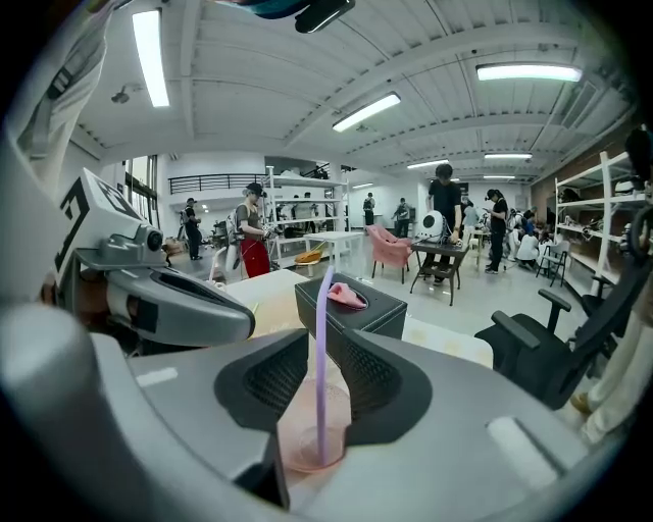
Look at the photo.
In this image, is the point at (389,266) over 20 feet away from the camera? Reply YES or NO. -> NO.
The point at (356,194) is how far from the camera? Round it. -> Around 16 feet.
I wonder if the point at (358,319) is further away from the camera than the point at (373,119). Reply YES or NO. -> NO.
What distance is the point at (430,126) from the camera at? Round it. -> Around 7 feet.
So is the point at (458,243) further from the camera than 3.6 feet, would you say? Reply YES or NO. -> YES.
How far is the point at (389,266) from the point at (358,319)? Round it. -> Around 10 feet.
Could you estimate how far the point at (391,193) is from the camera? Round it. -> Around 16 feet.
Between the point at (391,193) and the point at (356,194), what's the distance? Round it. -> Around 4 feet.
